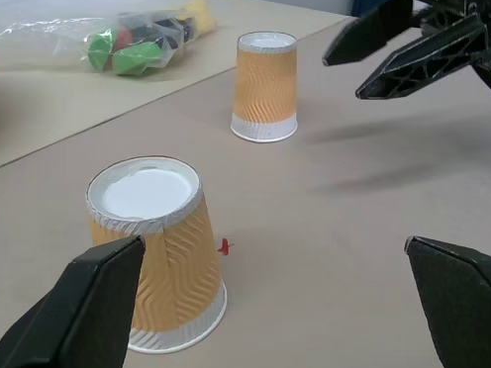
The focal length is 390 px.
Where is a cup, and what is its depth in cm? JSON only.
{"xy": [148, 196], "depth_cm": 17.3}
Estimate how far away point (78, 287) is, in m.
0.070
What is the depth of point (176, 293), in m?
0.185
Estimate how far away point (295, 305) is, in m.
0.226
